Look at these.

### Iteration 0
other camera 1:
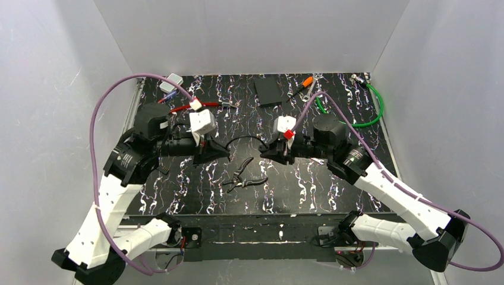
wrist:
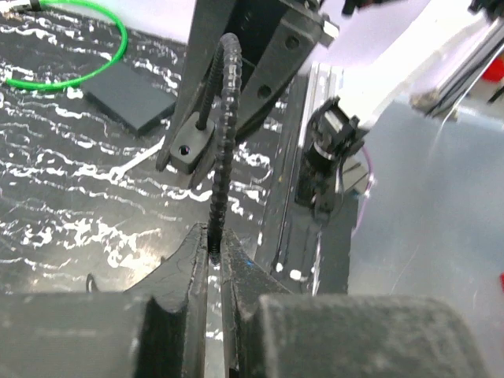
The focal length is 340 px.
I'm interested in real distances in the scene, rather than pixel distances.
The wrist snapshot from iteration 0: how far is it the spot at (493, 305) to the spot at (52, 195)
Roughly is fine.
0.75 m

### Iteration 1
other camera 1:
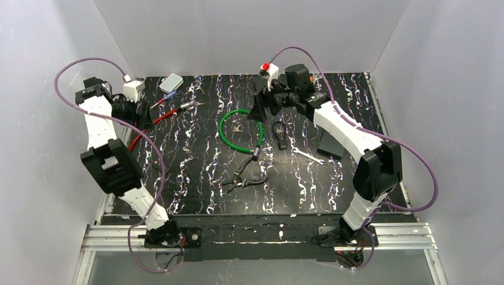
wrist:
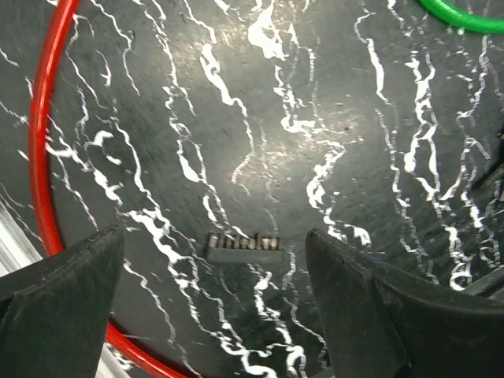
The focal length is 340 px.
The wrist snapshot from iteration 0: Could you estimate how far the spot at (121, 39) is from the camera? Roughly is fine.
0.74 m
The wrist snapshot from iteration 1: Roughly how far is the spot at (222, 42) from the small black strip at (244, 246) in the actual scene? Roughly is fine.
0.18 m
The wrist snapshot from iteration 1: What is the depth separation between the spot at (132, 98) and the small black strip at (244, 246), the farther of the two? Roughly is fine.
0.06 m
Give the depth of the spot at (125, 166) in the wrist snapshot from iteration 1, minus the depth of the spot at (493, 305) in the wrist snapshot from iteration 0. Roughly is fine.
-0.32 m
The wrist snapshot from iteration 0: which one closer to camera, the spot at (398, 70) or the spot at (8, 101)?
the spot at (398, 70)
